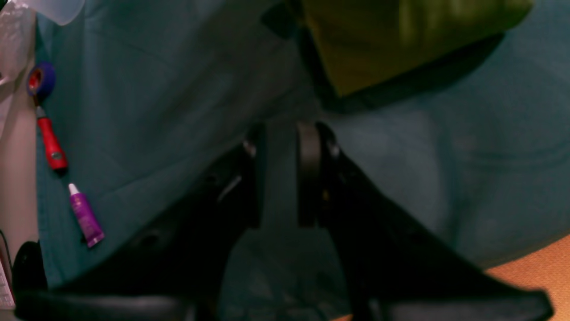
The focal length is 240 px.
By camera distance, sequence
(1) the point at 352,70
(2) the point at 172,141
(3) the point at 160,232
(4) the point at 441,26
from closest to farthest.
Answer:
(3) the point at 160,232, (4) the point at 441,26, (1) the point at 352,70, (2) the point at 172,141

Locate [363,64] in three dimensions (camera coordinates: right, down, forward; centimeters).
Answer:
(6.0, -8.1, 19.8)

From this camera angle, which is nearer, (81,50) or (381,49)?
(381,49)

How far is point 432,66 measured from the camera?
0.198m

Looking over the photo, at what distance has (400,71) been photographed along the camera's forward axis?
19.7 centimetres

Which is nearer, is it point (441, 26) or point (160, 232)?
point (160, 232)

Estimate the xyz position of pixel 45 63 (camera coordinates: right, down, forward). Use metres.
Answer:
(-0.362, -0.147, 0.351)

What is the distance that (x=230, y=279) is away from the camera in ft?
0.784

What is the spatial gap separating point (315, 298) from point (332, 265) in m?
0.033

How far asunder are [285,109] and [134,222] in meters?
0.221

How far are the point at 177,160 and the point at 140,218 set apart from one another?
8.3cm

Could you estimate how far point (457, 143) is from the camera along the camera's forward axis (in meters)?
0.186

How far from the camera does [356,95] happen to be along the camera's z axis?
0.215 metres

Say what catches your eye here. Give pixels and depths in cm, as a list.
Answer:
- t-shirt (401, 40): 17.6 cm

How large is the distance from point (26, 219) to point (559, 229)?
60.6 cm

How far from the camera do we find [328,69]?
21.0 cm

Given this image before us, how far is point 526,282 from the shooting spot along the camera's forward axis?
6.55 inches

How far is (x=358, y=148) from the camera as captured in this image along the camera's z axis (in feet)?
0.691
